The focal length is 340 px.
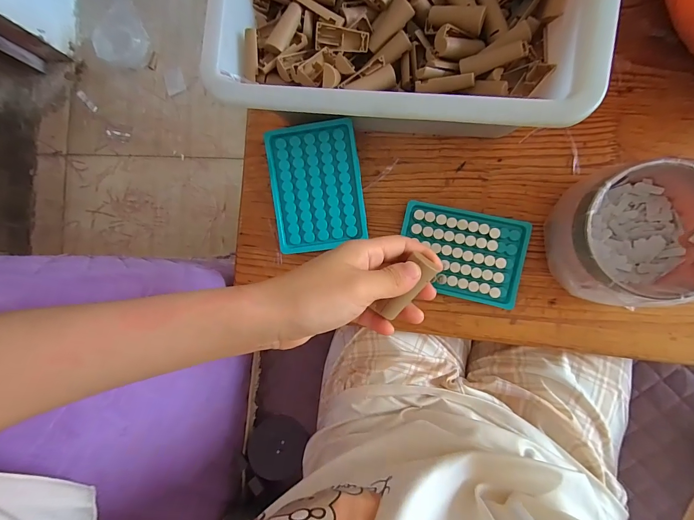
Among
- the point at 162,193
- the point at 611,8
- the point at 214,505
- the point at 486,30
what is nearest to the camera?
the point at 611,8

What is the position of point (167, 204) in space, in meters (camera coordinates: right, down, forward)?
(-0.538, -0.168, 1.003)

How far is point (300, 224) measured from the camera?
36.6cm

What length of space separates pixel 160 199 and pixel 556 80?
103.8cm

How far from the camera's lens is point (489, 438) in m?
0.340

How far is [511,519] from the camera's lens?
0.840 ft

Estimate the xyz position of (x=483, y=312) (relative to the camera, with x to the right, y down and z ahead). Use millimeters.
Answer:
(153, 58, 374)

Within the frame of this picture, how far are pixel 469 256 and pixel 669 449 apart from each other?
35.7 centimetres

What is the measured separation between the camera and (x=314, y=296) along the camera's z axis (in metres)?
0.190

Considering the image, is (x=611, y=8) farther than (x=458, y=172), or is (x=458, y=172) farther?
(x=458, y=172)

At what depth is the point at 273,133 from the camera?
1.168 feet

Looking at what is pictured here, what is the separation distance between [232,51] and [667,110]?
0.432 m

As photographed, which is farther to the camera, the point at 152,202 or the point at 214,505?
the point at 152,202

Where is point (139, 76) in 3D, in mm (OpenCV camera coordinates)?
(-606, -537, 979)

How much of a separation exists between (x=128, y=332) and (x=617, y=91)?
0.487 metres

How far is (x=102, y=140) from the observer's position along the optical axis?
39.60 inches

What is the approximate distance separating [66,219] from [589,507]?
137.0 cm

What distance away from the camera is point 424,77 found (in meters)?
0.299

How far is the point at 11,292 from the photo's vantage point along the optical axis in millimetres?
221

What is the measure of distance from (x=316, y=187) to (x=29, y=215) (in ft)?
3.943

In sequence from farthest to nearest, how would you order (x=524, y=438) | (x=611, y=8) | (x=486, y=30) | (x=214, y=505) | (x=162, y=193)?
(x=162, y=193) → (x=214, y=505) → (x=524, y=438) → (x=486, y=30) → (x=611, y=8)

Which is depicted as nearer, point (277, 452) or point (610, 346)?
point (610, 346)

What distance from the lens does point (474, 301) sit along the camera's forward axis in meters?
0.373
